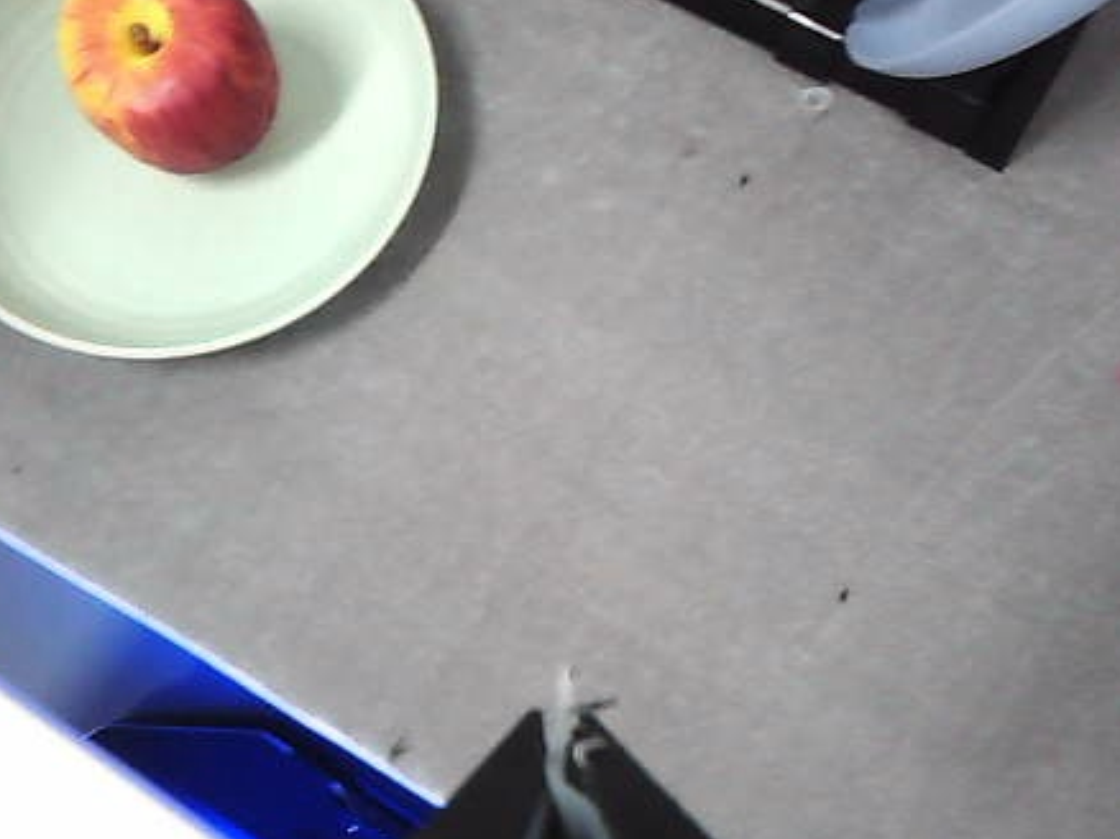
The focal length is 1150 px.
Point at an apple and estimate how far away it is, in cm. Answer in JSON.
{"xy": [164, 47], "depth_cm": 38.9}
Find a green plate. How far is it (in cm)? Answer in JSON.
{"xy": [108, 254], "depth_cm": 43.8}
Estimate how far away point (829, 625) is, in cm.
40.1
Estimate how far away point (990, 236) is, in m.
0.44
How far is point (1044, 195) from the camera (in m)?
0.44
